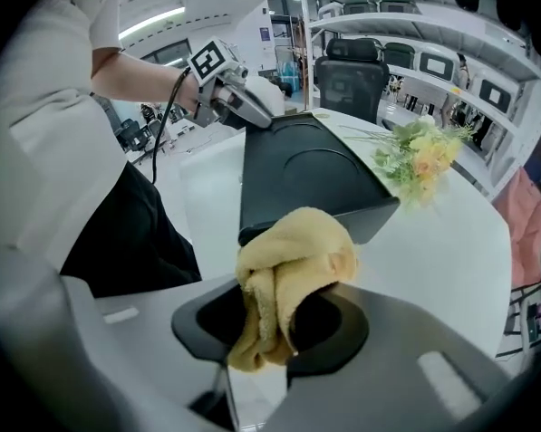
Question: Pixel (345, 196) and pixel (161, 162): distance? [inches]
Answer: Approximately 133.0 inches

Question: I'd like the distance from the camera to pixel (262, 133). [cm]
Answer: Approximately 21.5 centimeters

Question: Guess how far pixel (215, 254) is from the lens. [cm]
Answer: Approximately 18.2 centimeters

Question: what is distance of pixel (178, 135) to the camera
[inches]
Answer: Approximately 116.4 inches

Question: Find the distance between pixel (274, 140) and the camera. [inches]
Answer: Approximately 7.6 inches

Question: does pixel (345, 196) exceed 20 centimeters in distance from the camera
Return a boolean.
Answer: False

